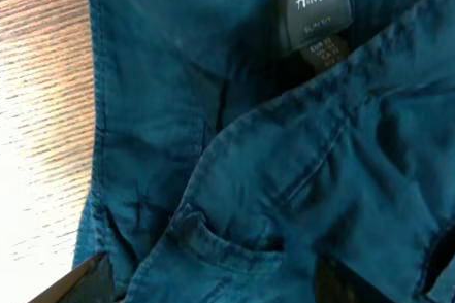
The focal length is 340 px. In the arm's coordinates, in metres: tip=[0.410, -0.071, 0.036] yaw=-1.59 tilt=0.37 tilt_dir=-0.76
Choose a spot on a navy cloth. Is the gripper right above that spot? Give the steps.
Navy cloth: at (370, 168)
Where the gripper would land: (202, 246)
Offset right in the image ≈ 0.061 m
Offset up in the image ≈ 0.023 m
Image right, in the arm's axes = (cos(yaw), sin(yaw)) = (cos(-1.59), sin(-1.59)) = (-0.019, -1.000)
Image up, in the arm's axes = (-sin(yaw), cos(yaw)) = (1.000, -0.019)
Move = offset right · image right + offset up · image up = 0.061 · (-0.019, -1.000) + 0.023 · (1.000, -0.019) = (0.022, -0.061) m
Goal = tip + move = (0.410, -0.071) + (0.022, -0.061) = (0.432, -0.132) m
Length of the move = √(0.022² + (-0.061)²) = 0.065 m
Lined up (within 0.02 m)? 0.065 ≥ 0.02, so no
